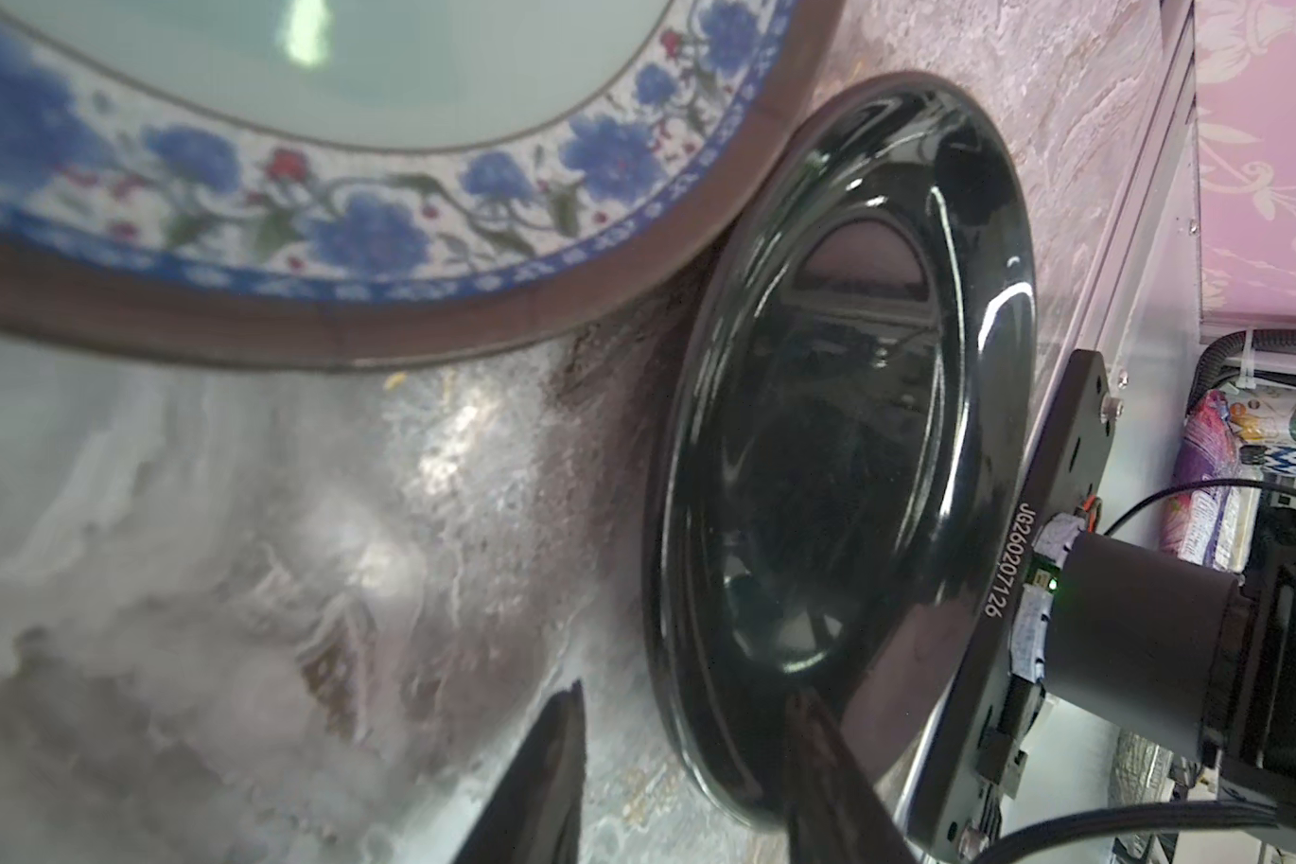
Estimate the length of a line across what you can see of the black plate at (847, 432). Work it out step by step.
Physical size ≈ 13.9 cm
Edge pixels: (737, 815), (948, 84)
Apparent size = √((948 - 737)² + (815 - 84)²) = 761 px
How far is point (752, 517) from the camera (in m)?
0.124
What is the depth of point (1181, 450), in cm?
49.6
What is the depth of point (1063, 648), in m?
0.232
